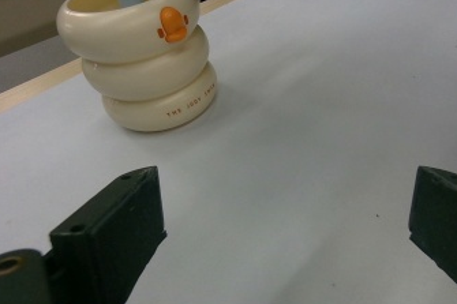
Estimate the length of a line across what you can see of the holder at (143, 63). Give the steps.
Real size ≈ 9.5 cm
Edges: (82, 63), (209, 63)
Size in pixels = 209 - 82 = 127 px
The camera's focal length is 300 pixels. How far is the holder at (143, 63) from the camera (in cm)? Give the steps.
Distance = focal length × real size / size in pixels = 300 × 9.5 / 127 = 22.4 cm
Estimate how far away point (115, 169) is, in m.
0.238
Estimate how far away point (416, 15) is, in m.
0.366
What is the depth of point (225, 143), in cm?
24.5
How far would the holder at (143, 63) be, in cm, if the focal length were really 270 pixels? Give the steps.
Distance = focal length × real size / size in pixels = 270 × 9.5 / 127 = 20.2 cm
